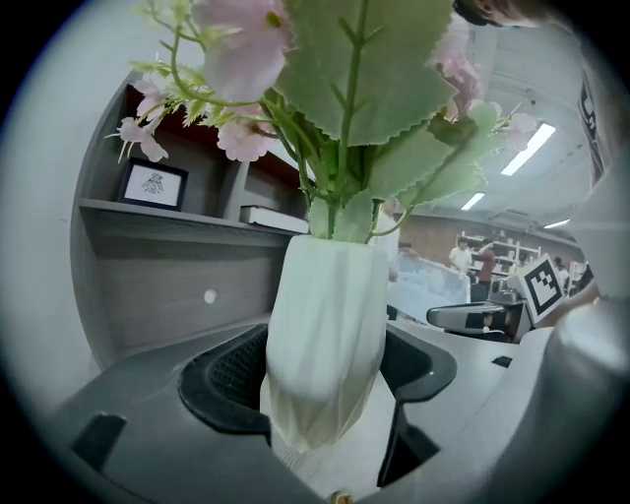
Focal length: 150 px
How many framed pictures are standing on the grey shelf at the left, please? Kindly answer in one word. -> One
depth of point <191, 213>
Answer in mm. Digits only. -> 318
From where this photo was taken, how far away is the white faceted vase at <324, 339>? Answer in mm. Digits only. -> 75
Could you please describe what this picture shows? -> A wide-angle view shows a white vase of pink flowers and green leaves held between dark gripper jaws, with grey shelving behind it and people in a room in the background.
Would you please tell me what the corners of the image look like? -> The corners are dark because of the round fisheye view.
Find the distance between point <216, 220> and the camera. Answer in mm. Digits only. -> 273
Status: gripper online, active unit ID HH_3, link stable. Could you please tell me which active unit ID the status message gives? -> The unit ID is HH_3.
